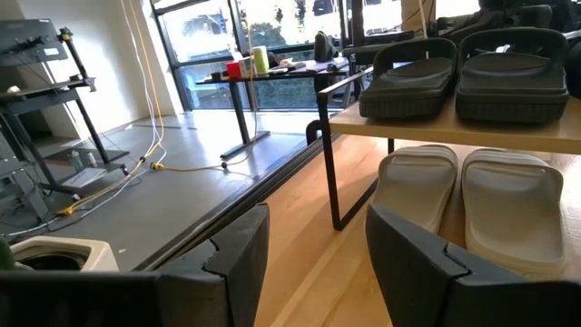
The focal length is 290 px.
Along the approach direction, how far must the gripper still advance to reach the beige slide near x=511, y=183? [inches]
Answer: 9 in
Which way is the black slide near x=404, y=95 from the hand, and how far along each of the hand's axes? [inches]
Answer: 3 in right; 1 in up; 7 in forward
Compared with the jaws, is the beige slide near x=511, y=183 on the left or the right?
Answer: right
